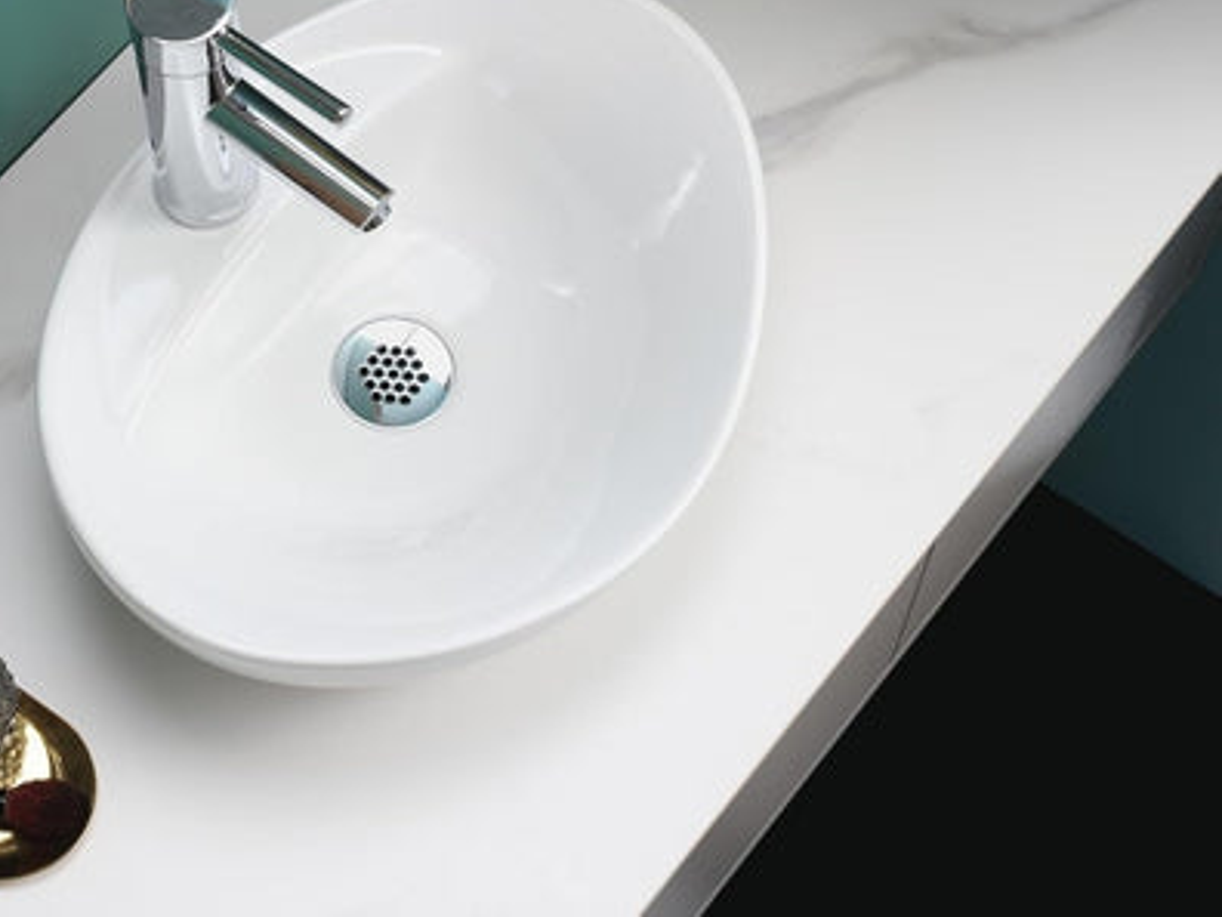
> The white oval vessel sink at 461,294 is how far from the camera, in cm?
200.5
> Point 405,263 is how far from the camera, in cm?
201.4
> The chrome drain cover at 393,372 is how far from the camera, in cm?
197.3
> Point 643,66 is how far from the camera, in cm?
199.7
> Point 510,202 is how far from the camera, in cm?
202.6
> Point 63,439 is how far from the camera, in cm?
186.2
